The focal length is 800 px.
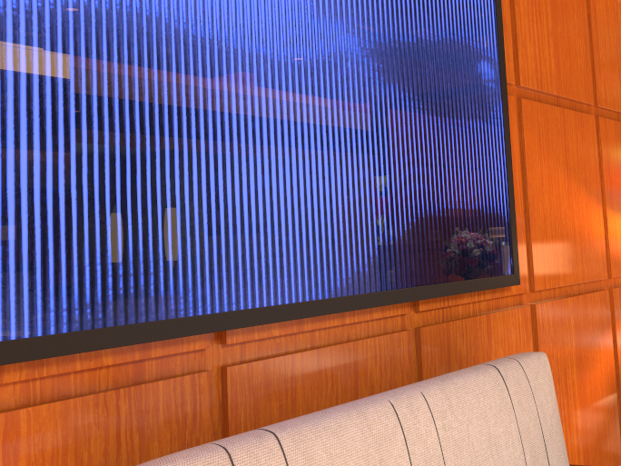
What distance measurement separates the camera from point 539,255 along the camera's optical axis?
3137mm

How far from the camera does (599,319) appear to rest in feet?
11.7

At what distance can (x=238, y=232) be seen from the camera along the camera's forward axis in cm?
185

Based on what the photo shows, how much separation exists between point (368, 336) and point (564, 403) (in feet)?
4.23

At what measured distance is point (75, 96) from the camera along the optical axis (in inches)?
60.7

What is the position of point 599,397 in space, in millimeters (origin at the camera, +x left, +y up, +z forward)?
(-1244, -703, 3498)

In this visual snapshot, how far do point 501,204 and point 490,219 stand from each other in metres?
0.10

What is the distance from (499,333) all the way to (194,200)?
150 cm

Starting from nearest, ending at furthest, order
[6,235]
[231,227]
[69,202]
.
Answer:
1. [6,235]
2. [69,202]
3. [231,227]

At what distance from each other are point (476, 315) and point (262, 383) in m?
1.06

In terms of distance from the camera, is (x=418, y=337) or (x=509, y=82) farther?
(x=509, y=82)

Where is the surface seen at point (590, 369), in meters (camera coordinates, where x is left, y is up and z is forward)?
(-1.19, -0.58, 3.44)

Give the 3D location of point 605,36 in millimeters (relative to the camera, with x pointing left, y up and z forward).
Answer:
(-1444, 957, 3825)

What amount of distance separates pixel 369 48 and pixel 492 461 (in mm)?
1171

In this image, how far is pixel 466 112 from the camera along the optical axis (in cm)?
266

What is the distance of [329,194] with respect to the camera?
210 cm

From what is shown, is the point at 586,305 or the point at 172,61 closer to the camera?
the point at 172,61

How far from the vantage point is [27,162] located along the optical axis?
1.47 metres

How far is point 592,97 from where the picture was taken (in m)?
3.65

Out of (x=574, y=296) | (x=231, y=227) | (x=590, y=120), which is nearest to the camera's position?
(x=231, y=227)

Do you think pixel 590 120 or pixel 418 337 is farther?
pixel 590 120

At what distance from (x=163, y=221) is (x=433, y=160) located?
1075 mm

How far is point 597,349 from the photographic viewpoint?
352 cm
